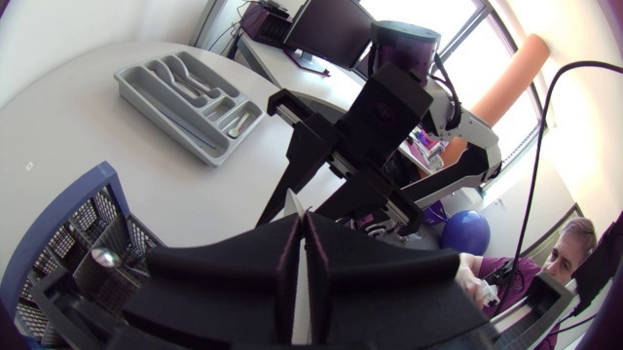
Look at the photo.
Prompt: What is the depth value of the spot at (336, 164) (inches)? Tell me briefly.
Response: Looks like 6.9 inches.

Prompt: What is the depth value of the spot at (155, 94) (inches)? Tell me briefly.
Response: Looks like 17.6 inches.

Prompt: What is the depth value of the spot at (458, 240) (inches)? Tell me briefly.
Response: Looks like 80.7 inches.

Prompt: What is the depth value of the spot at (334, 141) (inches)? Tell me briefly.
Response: Looks like 6.3 inches.

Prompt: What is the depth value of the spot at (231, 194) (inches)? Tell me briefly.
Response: Looks like 16.8 inches.

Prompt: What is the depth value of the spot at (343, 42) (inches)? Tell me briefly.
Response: Looks like 50.2 inches.

